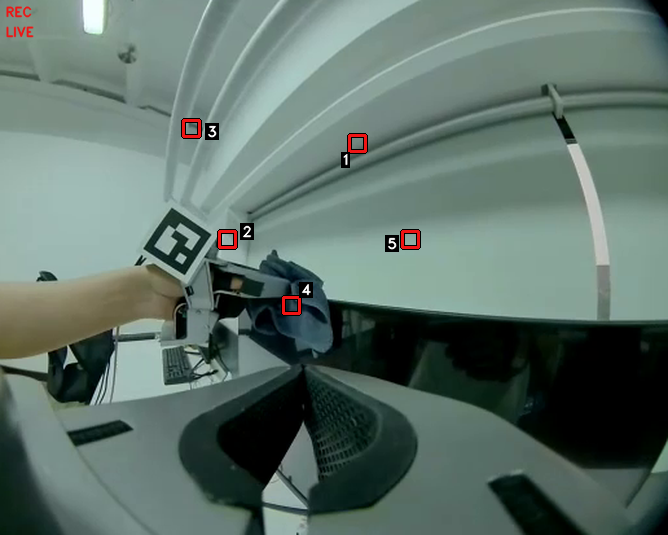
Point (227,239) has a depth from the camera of 137 cm.
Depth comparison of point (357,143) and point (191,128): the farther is point (191,128).
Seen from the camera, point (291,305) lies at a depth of 25 cm.
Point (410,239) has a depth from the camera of 61 cm.
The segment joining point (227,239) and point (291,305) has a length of 138 cm.
